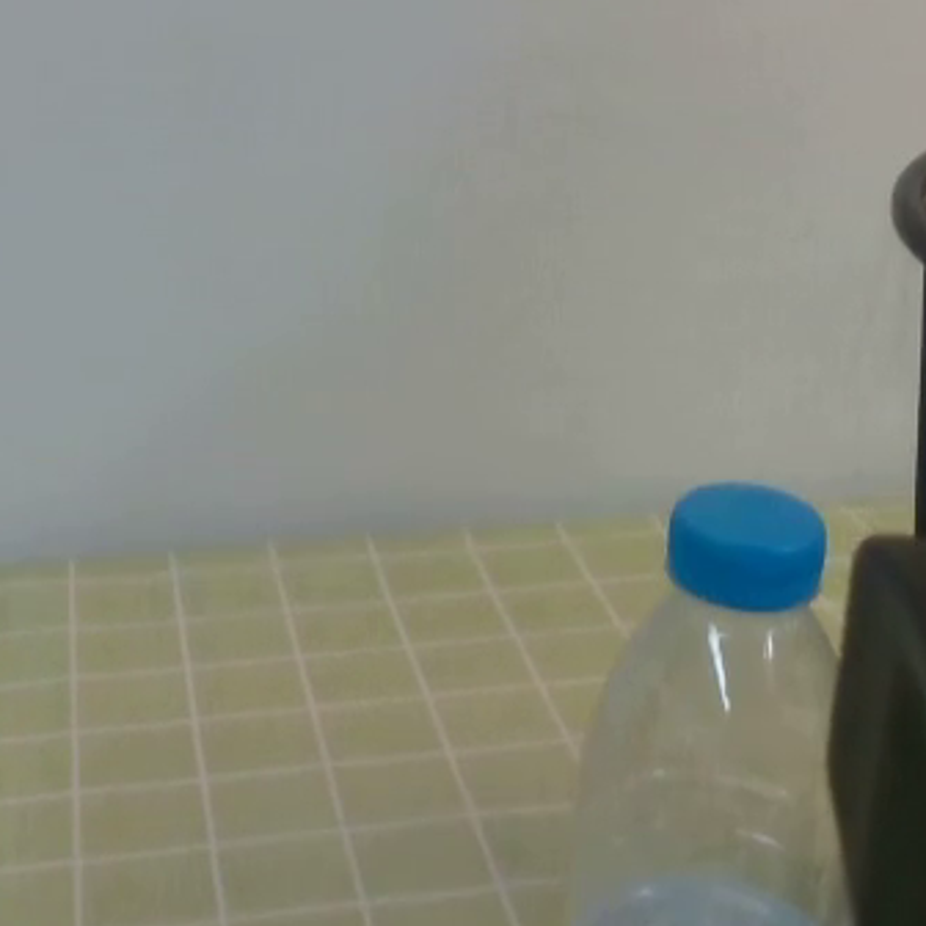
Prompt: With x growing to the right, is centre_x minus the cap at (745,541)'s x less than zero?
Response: yes

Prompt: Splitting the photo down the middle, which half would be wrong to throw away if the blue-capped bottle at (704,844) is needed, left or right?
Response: right

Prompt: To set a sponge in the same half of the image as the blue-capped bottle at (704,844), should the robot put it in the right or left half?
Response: right

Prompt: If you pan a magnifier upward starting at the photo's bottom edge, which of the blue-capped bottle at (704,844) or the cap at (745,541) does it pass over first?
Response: the blue-capped bottle

